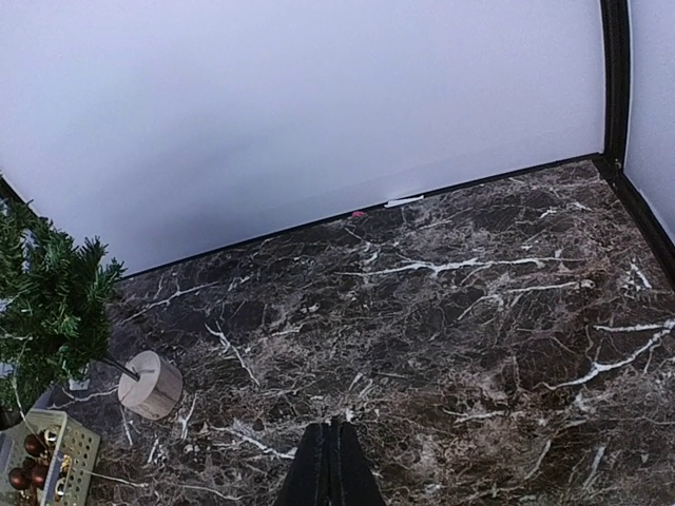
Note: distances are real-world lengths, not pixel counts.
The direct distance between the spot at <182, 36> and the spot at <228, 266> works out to 39.1 centimeters.
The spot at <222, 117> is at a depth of 50.9 centimeters.
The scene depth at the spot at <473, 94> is 44.8 centimeters.
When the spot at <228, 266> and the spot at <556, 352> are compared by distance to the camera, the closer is the spot at <556, 352>.
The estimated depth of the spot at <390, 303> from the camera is 43.8 centimeters.
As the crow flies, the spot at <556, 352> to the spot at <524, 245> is 15.1 centimeters.
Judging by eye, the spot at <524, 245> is 40.8 centimeters from the camera.
